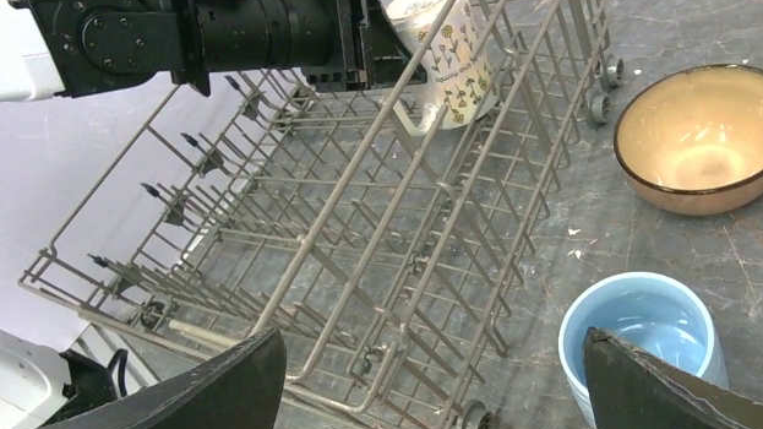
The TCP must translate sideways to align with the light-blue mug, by 14.3 centimetres right.
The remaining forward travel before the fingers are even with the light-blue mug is 13.7 centimetres.
